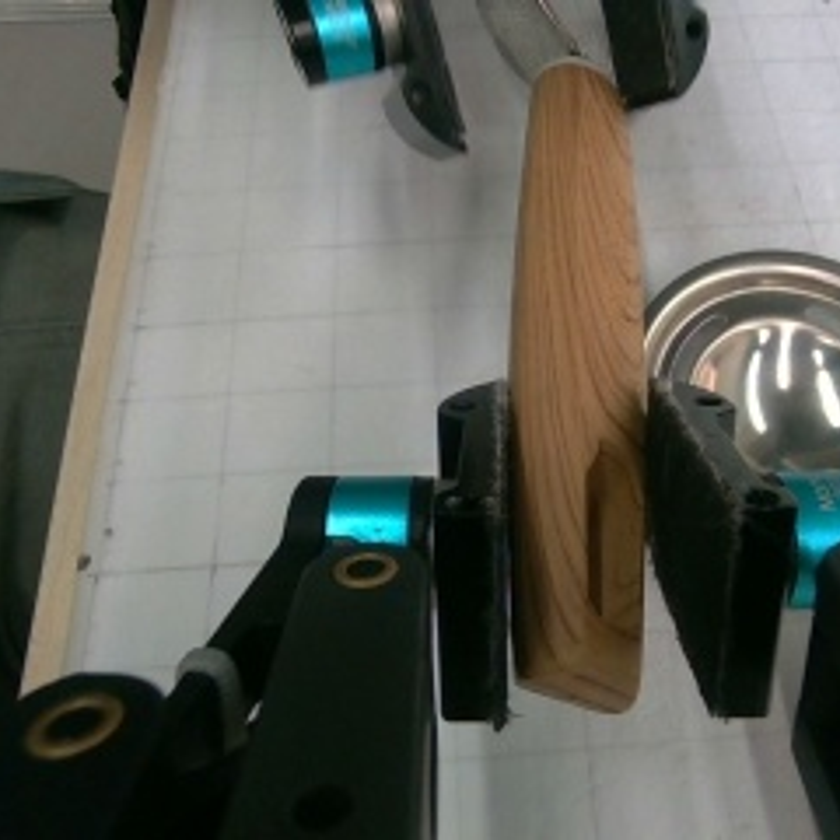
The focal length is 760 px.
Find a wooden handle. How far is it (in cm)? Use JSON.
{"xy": [579, 299], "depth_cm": 9.4}
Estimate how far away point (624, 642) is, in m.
0.080
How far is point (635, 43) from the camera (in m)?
0.140
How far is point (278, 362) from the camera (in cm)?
17.4
